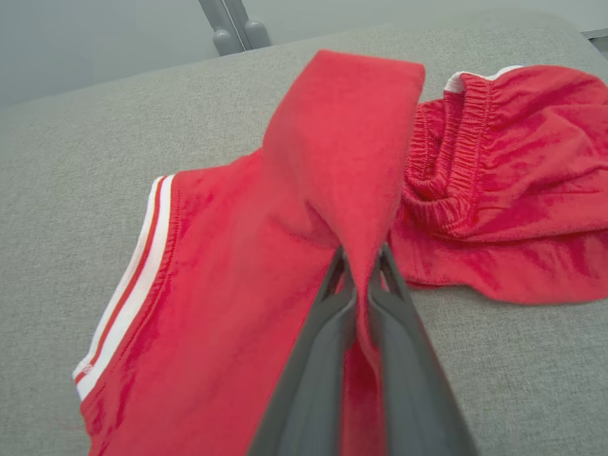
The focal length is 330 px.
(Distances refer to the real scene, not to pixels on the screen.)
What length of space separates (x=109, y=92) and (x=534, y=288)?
0.429 meters

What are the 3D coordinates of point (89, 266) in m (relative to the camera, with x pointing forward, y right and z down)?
(0.257, -0.154, 0.028)

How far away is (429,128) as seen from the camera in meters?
0.209

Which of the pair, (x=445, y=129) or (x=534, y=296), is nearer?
(x=534, y=296)

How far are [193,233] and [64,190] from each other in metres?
0.149

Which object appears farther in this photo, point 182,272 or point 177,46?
point 177,46

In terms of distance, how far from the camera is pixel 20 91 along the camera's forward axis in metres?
0.706

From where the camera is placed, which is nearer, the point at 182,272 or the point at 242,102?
the point at 182,272

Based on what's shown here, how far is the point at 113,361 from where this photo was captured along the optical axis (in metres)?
0.209

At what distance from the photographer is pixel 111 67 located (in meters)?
0.668

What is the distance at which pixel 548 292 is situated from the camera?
0.529ft

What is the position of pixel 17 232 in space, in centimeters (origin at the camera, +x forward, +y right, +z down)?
(29.2, -23.3, 0.3)

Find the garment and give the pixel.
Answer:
[343,138]

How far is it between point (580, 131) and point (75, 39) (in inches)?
30.53

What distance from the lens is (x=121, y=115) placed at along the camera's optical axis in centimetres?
33.9

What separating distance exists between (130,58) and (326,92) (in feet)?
2.223

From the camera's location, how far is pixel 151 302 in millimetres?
224

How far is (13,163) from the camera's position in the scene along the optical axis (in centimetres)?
34.4
